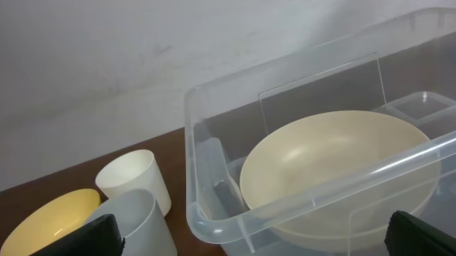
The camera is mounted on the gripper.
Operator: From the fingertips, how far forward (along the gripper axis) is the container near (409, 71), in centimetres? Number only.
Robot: 37.0
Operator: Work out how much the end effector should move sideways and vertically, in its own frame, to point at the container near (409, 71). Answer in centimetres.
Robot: 24.4 to the right / 4.0 down
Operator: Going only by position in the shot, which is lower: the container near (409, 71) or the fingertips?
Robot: the fingertips
